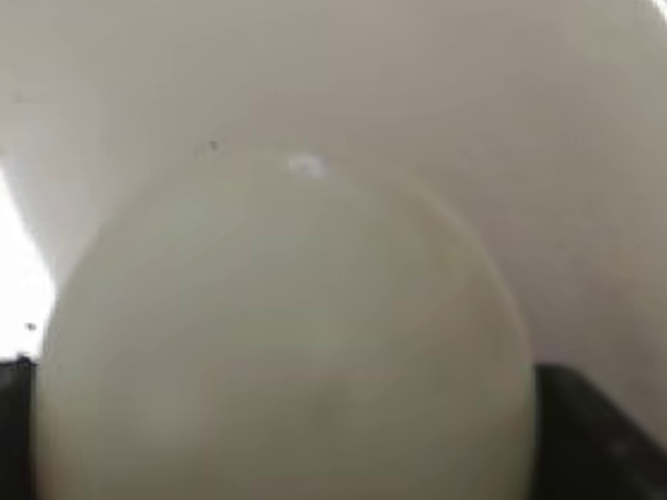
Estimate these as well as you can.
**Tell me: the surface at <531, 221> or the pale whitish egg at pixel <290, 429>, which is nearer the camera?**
The pale whitish egg at pixel <290, 429>

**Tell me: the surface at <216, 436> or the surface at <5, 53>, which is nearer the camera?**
The surface at <216, 436>

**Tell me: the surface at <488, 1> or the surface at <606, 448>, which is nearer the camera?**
The surface at <606, 448>

